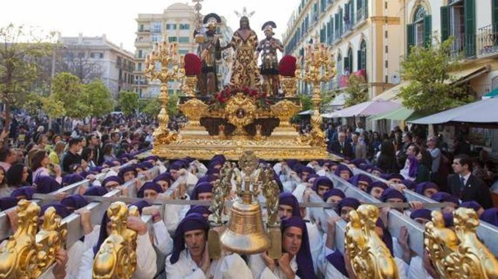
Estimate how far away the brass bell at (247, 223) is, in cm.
256.6
